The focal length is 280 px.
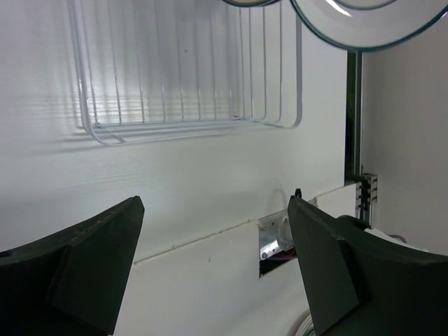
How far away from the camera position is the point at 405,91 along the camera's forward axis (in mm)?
804

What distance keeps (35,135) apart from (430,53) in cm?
93.4

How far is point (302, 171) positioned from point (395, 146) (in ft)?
1.358

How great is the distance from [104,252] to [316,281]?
0.083m

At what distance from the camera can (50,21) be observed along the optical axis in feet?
1.000

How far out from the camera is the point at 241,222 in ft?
1.711

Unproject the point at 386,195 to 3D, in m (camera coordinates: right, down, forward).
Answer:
(0.515, 0.088, 0.876)

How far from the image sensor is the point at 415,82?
78.1 centimetres

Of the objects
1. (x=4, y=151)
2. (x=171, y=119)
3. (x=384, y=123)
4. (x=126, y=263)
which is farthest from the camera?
(x=384, y=123)

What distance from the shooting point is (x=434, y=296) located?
0.051 meters

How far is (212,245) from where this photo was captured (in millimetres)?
478

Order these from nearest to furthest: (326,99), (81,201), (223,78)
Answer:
(81,201) → (223,78) → (326,99)

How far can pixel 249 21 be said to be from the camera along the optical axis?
1.595 feet

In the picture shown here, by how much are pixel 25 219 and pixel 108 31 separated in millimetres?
247

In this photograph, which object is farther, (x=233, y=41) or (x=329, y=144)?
(x=329, y=144)

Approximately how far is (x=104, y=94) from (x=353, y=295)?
35.7cm

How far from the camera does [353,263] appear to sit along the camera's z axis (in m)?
0.076

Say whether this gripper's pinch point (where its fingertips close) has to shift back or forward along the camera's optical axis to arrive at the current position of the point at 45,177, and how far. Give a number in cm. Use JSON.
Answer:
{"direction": "forward", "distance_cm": 16.7}

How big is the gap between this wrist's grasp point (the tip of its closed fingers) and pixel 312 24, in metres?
0.187

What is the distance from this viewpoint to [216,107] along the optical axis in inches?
18.08

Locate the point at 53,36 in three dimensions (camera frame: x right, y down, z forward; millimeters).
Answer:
(-197, -150, 307)

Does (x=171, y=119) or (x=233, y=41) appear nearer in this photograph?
(x=171, y=119)

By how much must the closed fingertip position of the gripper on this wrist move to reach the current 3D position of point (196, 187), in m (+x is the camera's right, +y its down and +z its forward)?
(-0.043, 0.012, 0.298)

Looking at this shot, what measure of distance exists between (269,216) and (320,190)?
0.187 m

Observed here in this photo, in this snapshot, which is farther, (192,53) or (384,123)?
(384,123)

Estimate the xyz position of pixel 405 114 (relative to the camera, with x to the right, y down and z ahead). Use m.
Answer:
(0.532, -0.161, 0.811)

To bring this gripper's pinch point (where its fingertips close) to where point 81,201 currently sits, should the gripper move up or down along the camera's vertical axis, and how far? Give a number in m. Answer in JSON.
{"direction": "down", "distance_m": 0.024}
